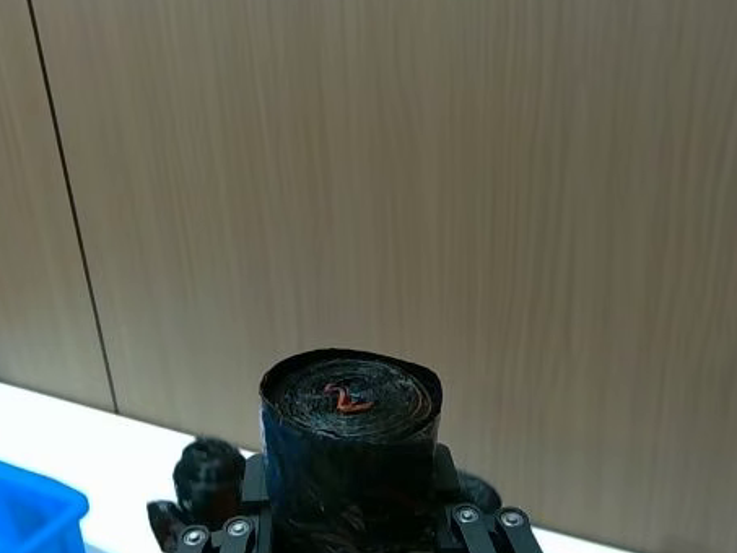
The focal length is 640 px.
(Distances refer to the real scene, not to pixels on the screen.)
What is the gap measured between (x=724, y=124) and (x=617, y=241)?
8.6 cm

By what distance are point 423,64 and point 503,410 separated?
250 mm

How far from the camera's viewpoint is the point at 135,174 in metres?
0.539

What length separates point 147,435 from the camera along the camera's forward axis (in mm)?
626

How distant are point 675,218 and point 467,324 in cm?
15.1

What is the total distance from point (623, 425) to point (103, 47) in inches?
19.17

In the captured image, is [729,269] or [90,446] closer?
[729,269]

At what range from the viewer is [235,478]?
1.044 feet

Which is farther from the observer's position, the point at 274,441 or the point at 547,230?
the point at 547,230

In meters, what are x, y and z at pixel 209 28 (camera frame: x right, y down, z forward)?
(-0.118, -0.183, 0.464)

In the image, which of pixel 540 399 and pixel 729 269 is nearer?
pixel 729 269

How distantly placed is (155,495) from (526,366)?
13.13 inches

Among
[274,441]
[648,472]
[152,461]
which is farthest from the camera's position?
[152,461]

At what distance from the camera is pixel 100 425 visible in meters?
0.642

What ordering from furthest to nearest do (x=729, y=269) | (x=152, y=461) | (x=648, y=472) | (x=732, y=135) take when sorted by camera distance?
(x=152, y=461) → (x=648, y=472) → (x=729, y=269) → (x=732, y=135)

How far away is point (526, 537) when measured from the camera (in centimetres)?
13.8

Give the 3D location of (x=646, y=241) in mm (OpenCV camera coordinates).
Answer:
(166, -21, 392)

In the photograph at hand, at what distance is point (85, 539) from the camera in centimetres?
49.6

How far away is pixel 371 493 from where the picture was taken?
130 millimetres

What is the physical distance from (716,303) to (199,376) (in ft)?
1.390

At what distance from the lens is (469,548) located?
0.132 m

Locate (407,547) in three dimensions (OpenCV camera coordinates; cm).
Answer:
(0.8, 5.8, 13.7)

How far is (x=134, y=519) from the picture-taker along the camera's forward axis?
51.7cm
